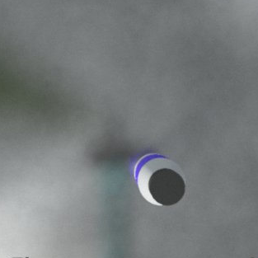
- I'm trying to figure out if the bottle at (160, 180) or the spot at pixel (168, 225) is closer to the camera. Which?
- The bottle at (160, 180) is the nearer one.
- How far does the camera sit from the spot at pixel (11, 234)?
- Estimated at 33.4 centimetres.
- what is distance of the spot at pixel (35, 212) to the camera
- Roughly 33.5 centimetres.
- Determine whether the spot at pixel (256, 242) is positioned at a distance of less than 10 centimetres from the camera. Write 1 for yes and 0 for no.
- 0
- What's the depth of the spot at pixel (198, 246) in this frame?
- The depth is 34.4 centimetres.
